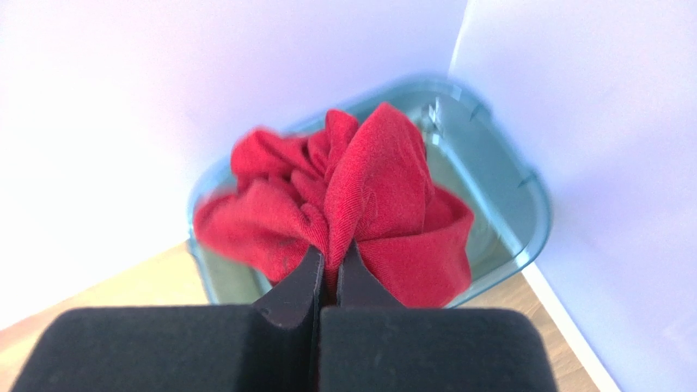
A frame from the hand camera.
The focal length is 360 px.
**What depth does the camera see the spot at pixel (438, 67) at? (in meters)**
I'd estimate 0.442 m.

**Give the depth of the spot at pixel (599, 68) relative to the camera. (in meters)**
That's 0.269 m.

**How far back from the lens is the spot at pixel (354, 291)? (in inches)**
Depth: 3.5 in.

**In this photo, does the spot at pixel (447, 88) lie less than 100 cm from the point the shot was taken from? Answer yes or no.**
Yes

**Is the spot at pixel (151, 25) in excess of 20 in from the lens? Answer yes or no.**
No

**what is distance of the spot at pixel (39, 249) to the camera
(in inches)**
15.6 in or so.

